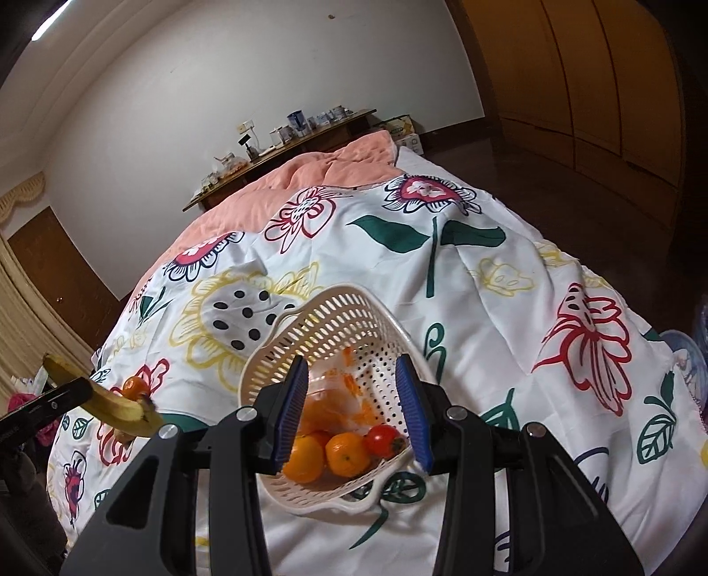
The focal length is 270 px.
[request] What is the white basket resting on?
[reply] The white basket is resting on a bed covered with a floral-patterned sheet.
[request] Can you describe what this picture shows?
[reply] A robot gripper is over a bed with a flowery cover, where a white basket holds orange and red produce and a banana is off to the left, with a cluttered shelf and wooden cabinet doors in the background.
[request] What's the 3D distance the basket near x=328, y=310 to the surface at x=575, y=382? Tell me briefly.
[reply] Around 8.6in.
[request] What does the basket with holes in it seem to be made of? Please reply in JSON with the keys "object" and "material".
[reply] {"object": "basket", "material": "plastic"}
